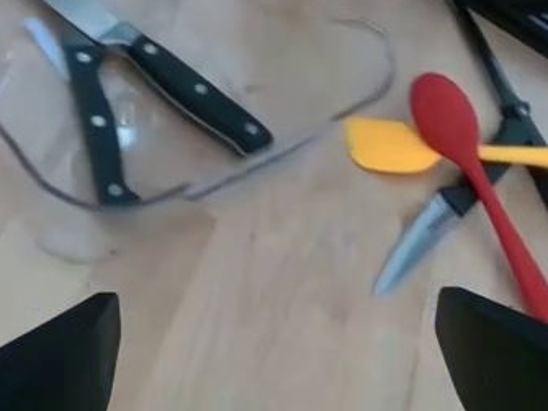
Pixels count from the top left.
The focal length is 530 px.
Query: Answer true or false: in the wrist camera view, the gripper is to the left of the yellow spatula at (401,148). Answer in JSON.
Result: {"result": "true"}
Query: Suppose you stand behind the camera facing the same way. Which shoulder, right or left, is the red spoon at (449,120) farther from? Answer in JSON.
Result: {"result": "left"}
